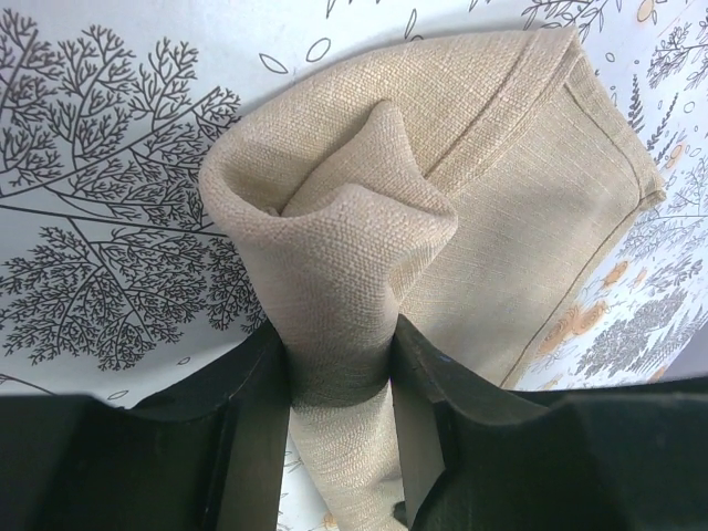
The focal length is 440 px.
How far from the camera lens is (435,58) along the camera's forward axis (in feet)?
0.396

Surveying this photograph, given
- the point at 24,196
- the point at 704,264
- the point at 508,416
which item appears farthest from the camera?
the point at 704,264

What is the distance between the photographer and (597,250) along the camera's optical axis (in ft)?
0.810

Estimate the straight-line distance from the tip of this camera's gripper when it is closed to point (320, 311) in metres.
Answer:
0.040

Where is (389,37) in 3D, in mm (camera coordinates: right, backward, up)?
(12, -114, 61)

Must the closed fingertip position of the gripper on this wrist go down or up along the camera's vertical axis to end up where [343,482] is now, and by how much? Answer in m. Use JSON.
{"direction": "down", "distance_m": 0.067}

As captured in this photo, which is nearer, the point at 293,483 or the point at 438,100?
the point at 438,100

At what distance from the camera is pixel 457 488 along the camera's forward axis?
0.202ft

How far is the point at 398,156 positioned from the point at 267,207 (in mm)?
39

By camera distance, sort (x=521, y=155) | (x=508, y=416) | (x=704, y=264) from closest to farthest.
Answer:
(x=508, y=416) < (x=521, y=155) < (x=704, y=264)

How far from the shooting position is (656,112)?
0.201m

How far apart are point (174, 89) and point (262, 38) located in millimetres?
23

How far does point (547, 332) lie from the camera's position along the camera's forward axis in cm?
27.7

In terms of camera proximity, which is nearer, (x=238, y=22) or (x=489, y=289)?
(x=238, y=22)

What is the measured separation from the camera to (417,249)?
0.109 meters

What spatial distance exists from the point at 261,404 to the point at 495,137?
0.116m

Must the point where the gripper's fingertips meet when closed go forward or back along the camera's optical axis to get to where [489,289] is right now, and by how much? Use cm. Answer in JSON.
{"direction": "forward", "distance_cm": 6.2}

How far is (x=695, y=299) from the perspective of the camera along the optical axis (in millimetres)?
425

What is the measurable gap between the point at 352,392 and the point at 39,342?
87mm

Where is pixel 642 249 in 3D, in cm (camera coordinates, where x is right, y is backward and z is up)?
(19.7, -28.4, 1.3)

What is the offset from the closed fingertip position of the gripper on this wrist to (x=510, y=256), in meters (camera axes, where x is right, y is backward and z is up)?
(0.079, -0.054, 0.024)

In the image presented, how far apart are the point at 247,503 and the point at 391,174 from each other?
0.271 ft

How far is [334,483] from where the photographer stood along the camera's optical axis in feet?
0.569

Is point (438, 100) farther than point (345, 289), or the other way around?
point (438, 100)

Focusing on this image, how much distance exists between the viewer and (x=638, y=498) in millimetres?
29

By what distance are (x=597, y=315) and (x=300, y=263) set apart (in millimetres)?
286

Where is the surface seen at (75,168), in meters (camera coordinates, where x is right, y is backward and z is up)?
(-0.059, -0.094, 0.022)
